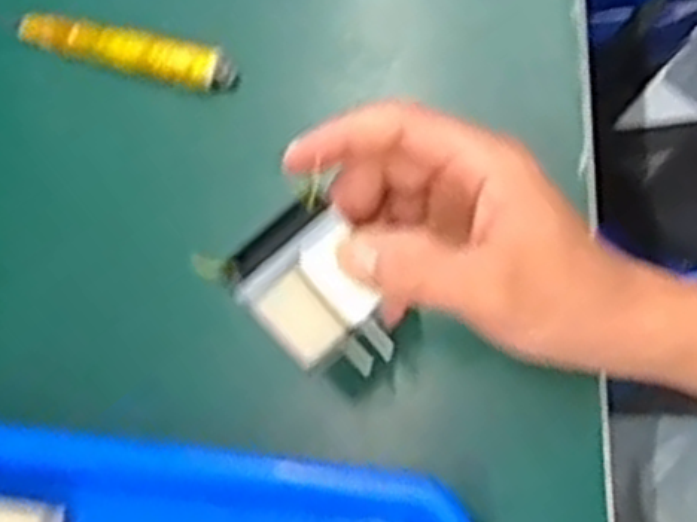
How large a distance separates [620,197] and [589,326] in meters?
0.365

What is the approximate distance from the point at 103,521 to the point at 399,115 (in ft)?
0.657

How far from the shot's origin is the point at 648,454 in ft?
2.019

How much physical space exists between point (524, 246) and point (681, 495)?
0.260 m

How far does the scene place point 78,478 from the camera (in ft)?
1.554

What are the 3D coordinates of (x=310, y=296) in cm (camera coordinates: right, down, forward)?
(-1.3, 1.3, 42.2)

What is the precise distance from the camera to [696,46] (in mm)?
789

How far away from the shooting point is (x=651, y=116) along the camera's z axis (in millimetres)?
760

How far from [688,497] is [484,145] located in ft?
0.932

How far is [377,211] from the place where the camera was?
0.446 meters

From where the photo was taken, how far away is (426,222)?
452 mm

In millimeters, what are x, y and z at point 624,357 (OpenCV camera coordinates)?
(107, 38, 421)

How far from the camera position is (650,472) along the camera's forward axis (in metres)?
0.610

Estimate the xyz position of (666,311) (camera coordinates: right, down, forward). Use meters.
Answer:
(0.123, 0.020, 0.420)

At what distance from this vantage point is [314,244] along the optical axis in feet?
1.369

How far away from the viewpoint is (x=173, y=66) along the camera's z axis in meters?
0.520
